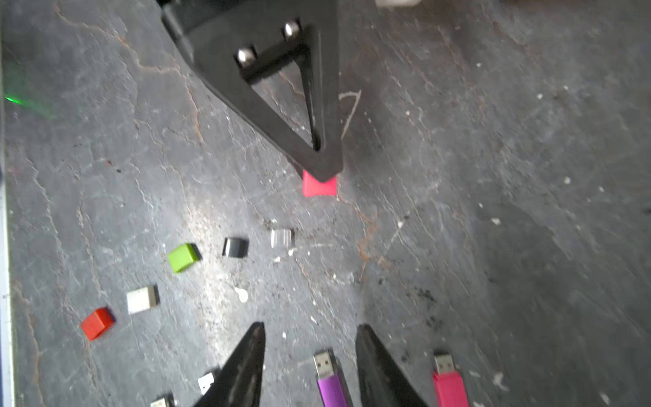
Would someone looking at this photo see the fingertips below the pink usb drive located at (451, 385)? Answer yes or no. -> no
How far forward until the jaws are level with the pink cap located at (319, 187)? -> approx. 56 mm
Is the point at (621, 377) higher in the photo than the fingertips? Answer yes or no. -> no
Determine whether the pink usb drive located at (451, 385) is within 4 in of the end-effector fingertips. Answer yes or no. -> no
